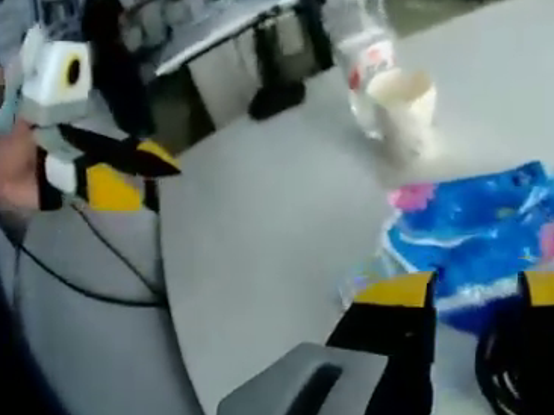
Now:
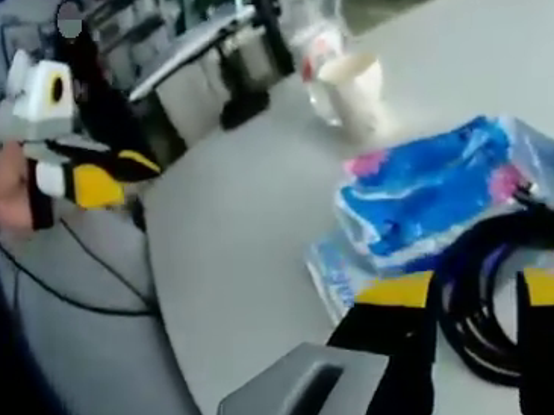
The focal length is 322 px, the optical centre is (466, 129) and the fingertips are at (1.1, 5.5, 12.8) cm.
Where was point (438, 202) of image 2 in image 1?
[487, 253]
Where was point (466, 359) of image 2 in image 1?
[499, 412]
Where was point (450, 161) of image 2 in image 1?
[501, 209]
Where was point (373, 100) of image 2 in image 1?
[422, 124]
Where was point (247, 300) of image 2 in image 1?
[268, 317]
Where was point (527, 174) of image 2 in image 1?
out of view
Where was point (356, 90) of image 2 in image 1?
[406, 112]
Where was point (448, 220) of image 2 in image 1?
[496, 273]
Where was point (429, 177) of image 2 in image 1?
[482, 229]
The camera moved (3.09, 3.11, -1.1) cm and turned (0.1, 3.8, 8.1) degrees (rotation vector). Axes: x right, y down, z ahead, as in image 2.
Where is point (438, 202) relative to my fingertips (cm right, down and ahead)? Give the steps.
In image 1: (487, 253)
Lens distortion: too large to triangulate
Depth ≈ 21.2 cm
Right of the camera = (x − centre x) × depth ÷ focal length = (438 − 466) × 21.2 ÷ 322 = -1.8 cm
Down from the camera = (y − centre y) × depth ÷ focal length = (202 − 129) × 21.2 ÷ 322 = 4.8 cm
From the fingertips = (right, down, depth) − fingertips = (-1.8, 4.8, 21.2) − (1.1, 5.5, 12.8) = (-2.9, -0.7, 8.4) cm
Between the fingers? no
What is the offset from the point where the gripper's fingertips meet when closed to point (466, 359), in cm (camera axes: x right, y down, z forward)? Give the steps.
In image 1: (499, 412)
Lens distortion: too large to triangulate
Depth ≈ 13.8 cm
Right of the camera ≈ 0.0 cm
Down from the camera ≈ 12.2 cm
From the fingertips = (right, down, depth) − fingertips = (0.0, 12.2, 13.8) − (1.1, 5.5, 12.8) = (-1.1, 6.7, 1.0) cm
Between the fingers? no
